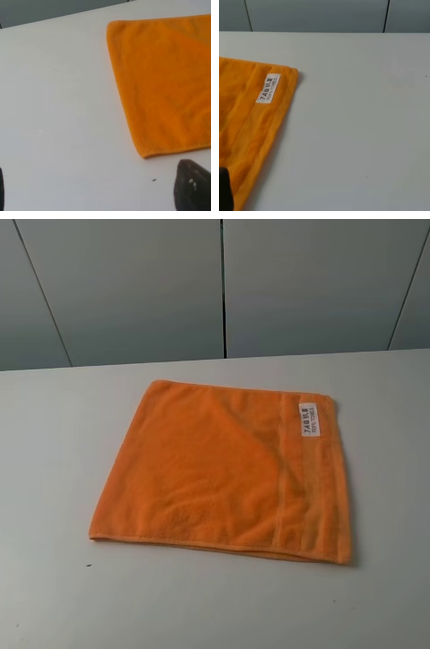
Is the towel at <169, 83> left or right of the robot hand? right
